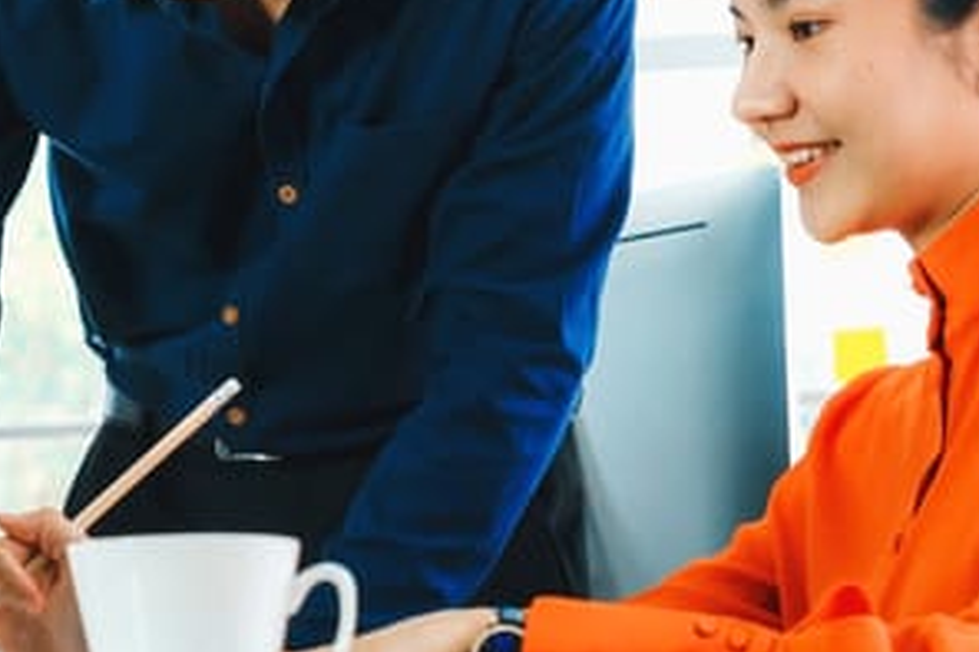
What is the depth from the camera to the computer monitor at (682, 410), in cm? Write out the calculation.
Edge pixels: (671, 184), (682, 565)
Physical size across the view ~ 23.9 cm
Size in the image = sqrt((682 - 671)**2 + (565 - 184)**2) = 381 px
Focal length ~ 2760 px
Distance from the camera = focal length * physical size / size in the image = 2760 * 23.9 / 381 = 173.1 cm
